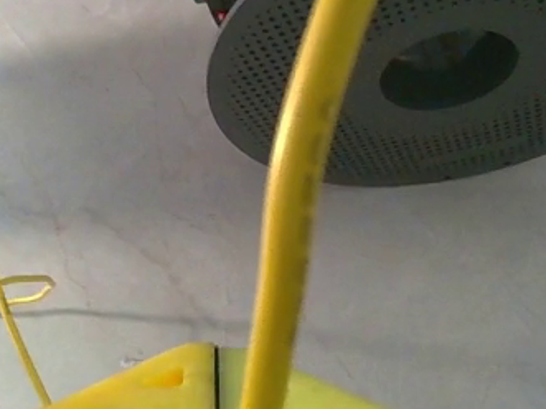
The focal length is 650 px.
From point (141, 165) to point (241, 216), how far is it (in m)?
0.070

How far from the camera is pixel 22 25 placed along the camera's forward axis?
43.2 centimetres

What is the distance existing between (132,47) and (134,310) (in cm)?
17.7

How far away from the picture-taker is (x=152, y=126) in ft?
1.276

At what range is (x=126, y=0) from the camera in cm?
43.4

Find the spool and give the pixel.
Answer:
(480, 38)

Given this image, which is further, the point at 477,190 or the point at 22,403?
the point at 477,190

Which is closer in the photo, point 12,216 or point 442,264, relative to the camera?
point 442,264

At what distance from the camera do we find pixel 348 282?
342 mm

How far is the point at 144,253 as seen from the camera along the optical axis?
1.166ft

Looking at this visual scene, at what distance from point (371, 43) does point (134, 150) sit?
19.0 cm

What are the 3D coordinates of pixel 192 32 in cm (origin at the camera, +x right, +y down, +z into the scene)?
(-5.3, -11.4, 41.7)

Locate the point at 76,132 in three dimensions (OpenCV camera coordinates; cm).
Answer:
(-12.2, -4.5, 39.1)

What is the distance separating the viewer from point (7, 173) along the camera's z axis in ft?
1.254

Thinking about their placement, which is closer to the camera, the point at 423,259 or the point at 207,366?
the point at 207,366

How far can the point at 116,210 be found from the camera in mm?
368

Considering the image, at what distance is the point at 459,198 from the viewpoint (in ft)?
1.171

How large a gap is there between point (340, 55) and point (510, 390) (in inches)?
12.09
